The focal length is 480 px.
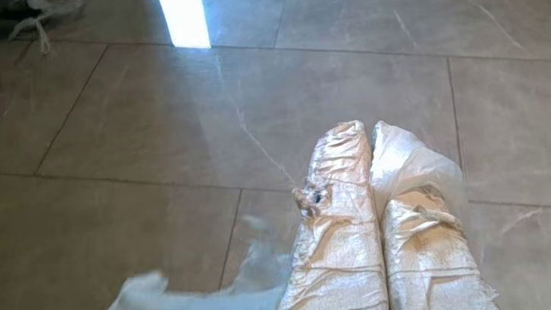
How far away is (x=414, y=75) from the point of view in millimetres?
1105

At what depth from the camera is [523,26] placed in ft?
3.914

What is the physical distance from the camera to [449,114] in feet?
3.339

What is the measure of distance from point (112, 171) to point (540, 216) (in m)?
0.831

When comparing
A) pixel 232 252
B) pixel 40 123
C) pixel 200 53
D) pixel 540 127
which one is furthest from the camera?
pixel 200 53

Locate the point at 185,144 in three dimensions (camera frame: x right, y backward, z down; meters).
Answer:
(-0.184, -1.027, -0.021)

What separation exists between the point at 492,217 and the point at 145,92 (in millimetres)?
796

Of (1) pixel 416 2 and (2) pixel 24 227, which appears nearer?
(2) pixel 24 227

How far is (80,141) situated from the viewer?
1.061 metres

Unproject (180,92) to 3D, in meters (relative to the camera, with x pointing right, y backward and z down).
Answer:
(-0.213, -1.136, -0.144)

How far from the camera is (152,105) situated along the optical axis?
3.655ft

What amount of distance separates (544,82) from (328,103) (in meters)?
0.507

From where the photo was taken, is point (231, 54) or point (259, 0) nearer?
point (231, 54)

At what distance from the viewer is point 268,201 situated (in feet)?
2.999

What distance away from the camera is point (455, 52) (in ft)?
3.755

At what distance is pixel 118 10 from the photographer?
53.92 inches

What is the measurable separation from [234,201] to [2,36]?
0.835 m

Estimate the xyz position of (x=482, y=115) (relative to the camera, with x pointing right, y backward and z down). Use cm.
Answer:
(45.0, -100.6, -8.6)

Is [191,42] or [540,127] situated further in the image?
[191,42]

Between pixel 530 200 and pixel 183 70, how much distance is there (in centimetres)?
82.2

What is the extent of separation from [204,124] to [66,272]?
0.392 m

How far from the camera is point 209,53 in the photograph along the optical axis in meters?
1.218

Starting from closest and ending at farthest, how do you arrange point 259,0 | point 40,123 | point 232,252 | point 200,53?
point 232,252
point 40,123
point 200,53
point 259,0
